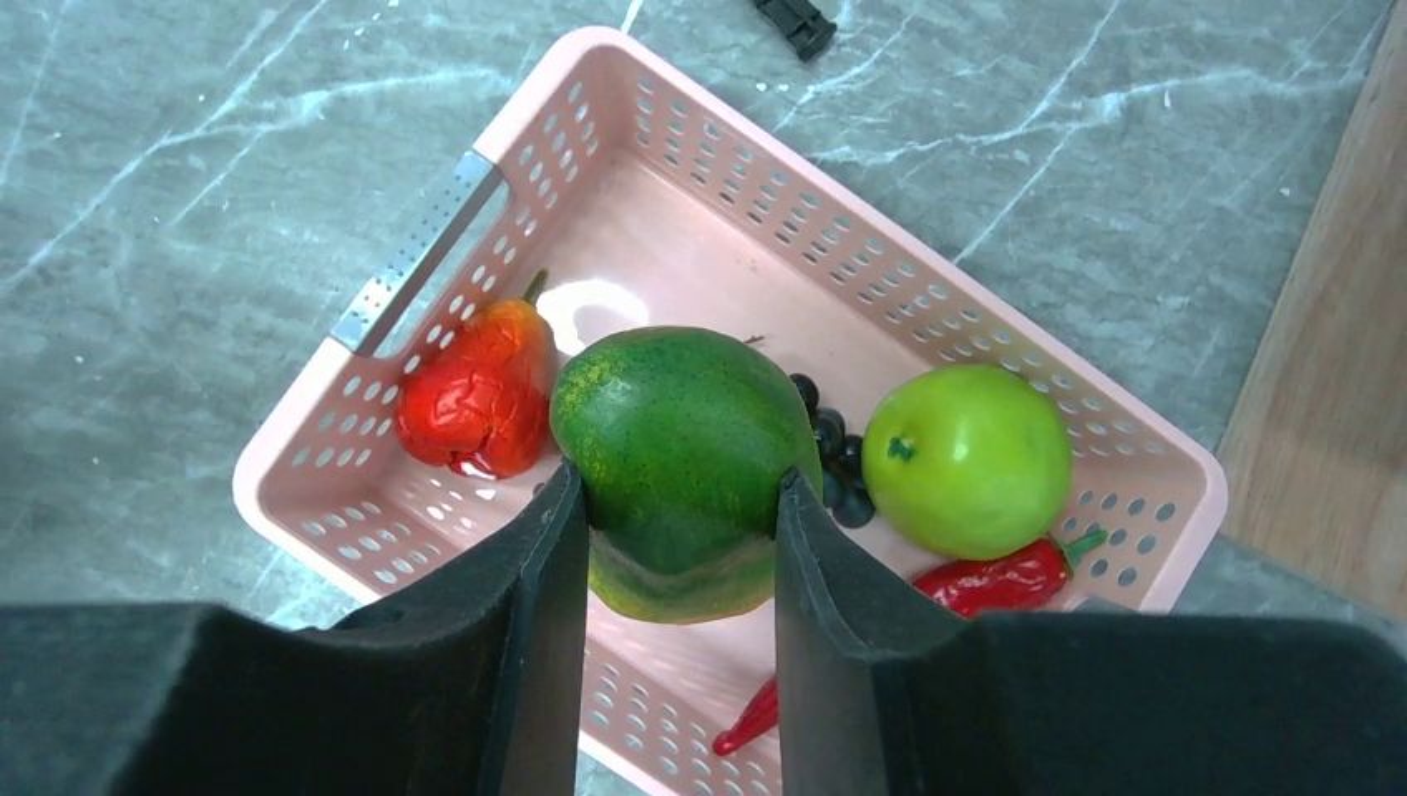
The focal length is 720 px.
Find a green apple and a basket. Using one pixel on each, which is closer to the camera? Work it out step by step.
Green apple: at (964, 456), depth: about 25.7 cm
Basket: at (686, 224), depth: about 33.2 cm
Depths: 25.7 < 33.2
Answer: green apple
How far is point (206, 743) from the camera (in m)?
0.038
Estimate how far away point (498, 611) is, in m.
0.077
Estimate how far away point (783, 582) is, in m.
0.119
